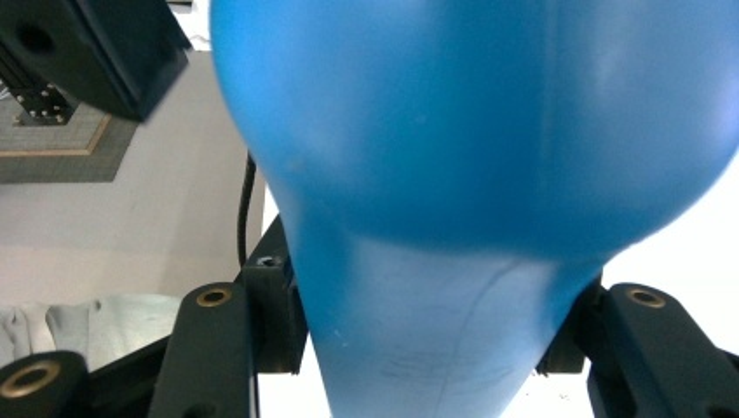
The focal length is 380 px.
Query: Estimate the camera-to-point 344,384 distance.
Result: 3.3 in
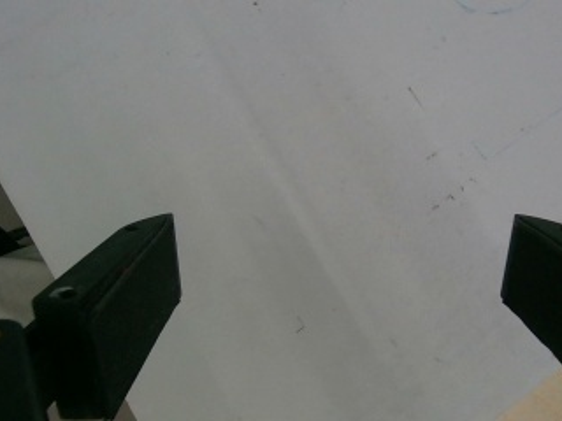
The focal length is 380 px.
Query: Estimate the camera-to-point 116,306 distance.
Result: 2.7 in
